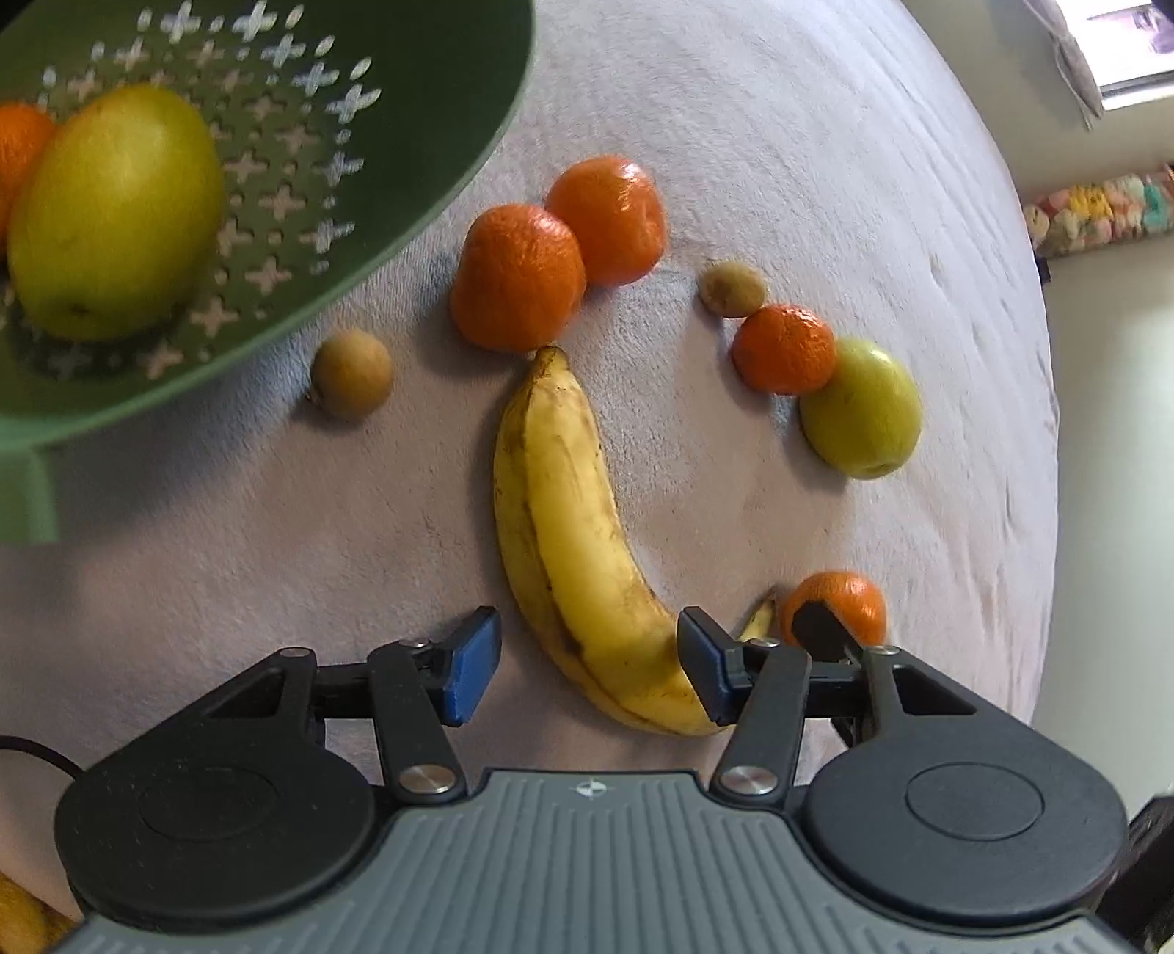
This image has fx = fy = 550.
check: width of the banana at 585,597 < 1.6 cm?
no
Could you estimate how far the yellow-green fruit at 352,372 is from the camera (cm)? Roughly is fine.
It's about 13 cm away.
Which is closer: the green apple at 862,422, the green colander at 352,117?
The closer one is the green colander.
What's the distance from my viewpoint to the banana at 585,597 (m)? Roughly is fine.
Close to 0.15 m.
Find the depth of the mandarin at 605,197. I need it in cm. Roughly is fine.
Roughly 16 cm.
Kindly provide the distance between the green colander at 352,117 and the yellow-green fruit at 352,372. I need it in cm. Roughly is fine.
About 10 cm, straight-line.
